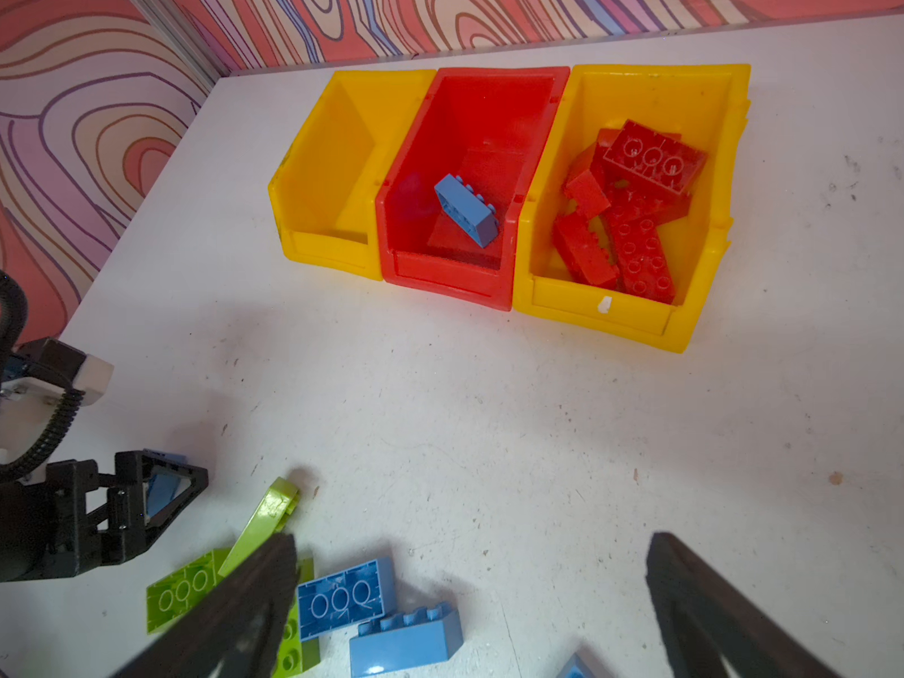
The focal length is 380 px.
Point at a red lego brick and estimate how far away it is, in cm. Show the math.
Position in the image: (659, 163)
Endpoints: (613, 143), (693, 180)
Size in the image = sqrt((693 - 613)**2 + (180 - 143)**2) = 88 px
Physical size ~ 6.5 cm
Distance from the camera = focal length * physical size / size in the image = 380 * 6.5 / 88 = 28.1 cm
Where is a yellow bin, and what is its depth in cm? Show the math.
Position in the image: (689, 100)
Endpoints: (598, 329), (667, 66)
Size in the image = sqrt((667 - 598)**2 + (329 - 66)**2) = 272 px
Physical size ~ 18.3 cm
Distance from the camera = focal length * physical size / size in the image = 380 * 18.3 / 272 = 25.6 cm
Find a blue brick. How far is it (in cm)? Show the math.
Position in the image: (418, 639)
Endpoints: (349, 651), (461, 628)
Size in the image = sqrt((461 - 349)**2 + (651 - 628)**2) = 114 px
Physical size ~ 7.0 cm
Distance from the camera = focal length * physical size / size in the image = 380 * 7.0 / 114 = 23.3 cm
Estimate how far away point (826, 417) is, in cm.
23.7
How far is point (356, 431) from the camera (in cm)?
32.3
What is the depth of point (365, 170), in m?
0.432
